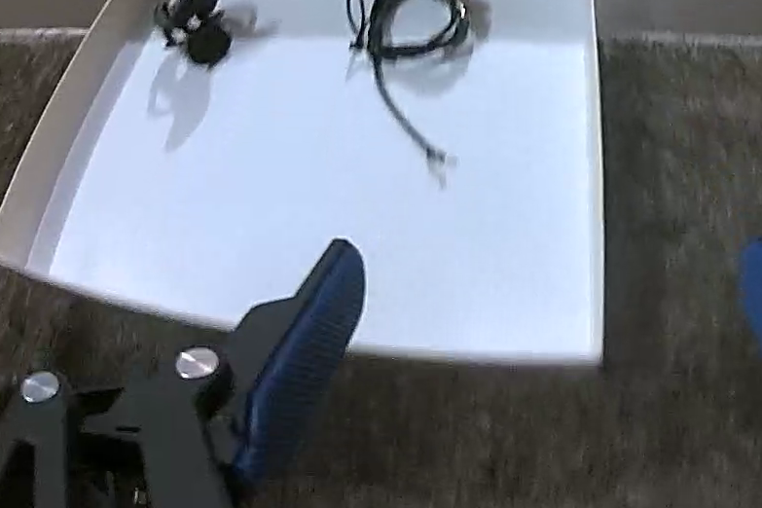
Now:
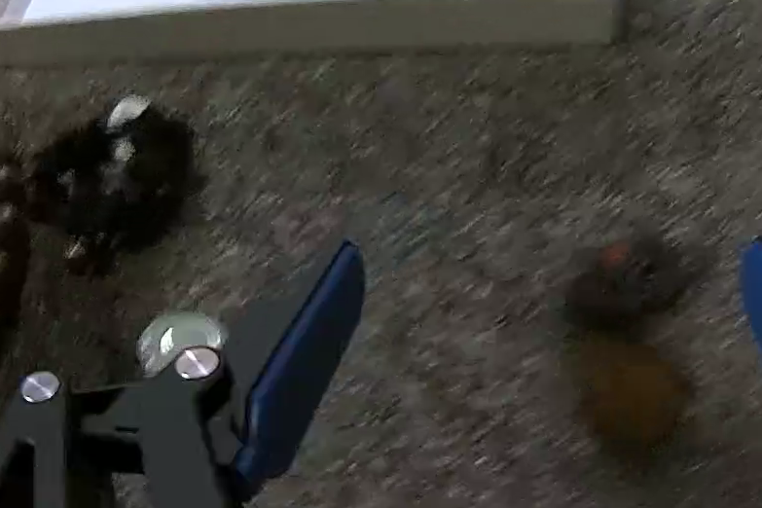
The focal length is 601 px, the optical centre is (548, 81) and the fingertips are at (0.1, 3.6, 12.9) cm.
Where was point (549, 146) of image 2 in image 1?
[537, 462]
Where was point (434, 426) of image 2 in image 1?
out of view
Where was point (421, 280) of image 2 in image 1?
out of view
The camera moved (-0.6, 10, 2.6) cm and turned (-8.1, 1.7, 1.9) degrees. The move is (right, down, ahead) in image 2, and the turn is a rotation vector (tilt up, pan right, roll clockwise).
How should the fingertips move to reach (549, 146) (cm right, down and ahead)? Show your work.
In image 1: (537, 462)
Lens distortion: too large to triangulate
Estimated depth: about 19.4 cm
Right of the camera = (x - centre x) * depth / focal length = (549 - 548) * 19.4 / 601 = 0.0 cm
Down from the camera = (y - centre y) * depth / focal length = (146 - 81) * 19.4 / 601 = 2.1 cm
Offset = (right, down, depth) - fingertips = (0.0, 2.1, 19.4) - (0.1, 3.6, 12.9) = (-0.1, -1.5, 6.5) cm
Between the fingers? no
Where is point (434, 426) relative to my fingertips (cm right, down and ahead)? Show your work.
In image 1: out of view, so can't triangulate
Estimated depth: about 14.7 cm
Right of the camera: about -3.2 cm
Down from the camera: about 9.8 cm
Offset = (right, down, depth) - fingertips = (-3.2, 9.8, 14.7) - (0.1, 3.6, 12.9) = (-3.3, 6.2, 1.8) cm
Between the fingers? no
